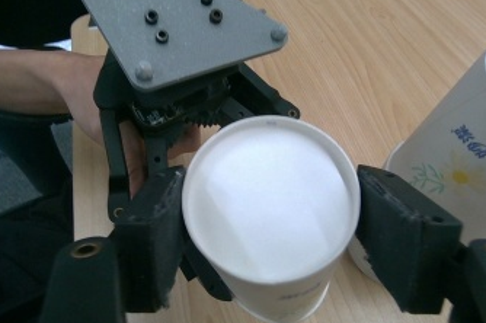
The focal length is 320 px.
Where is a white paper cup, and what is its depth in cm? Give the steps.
Location: (271, 198)
Edges: (186, 176), (343, 248)
Apparent span = sqrt((343 - 186)**2 + (248 - 176)**2) = 173 px
Physical span ~ 4.8 cm
Distance from the camera = focal length * physical span / apparent span = 320 * 4.8 / 173 = 8.9 cm
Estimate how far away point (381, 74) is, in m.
0.347
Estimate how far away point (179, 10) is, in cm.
10.6
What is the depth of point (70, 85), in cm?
20.7
